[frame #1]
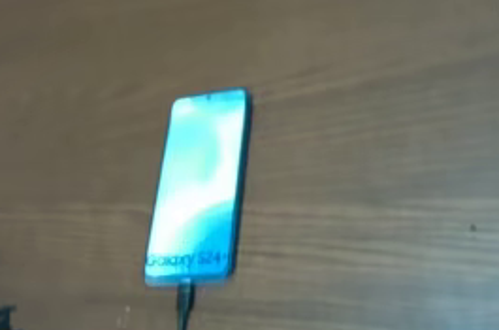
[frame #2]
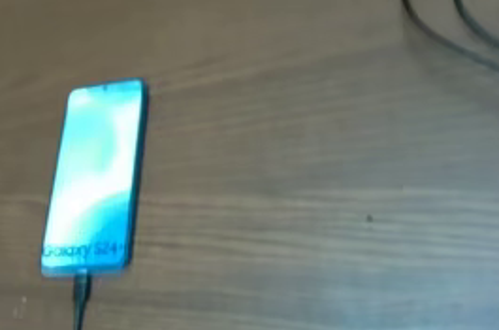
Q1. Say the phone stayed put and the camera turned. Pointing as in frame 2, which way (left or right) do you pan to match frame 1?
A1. left

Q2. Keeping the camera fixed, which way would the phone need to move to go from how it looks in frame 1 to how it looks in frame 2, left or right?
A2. left

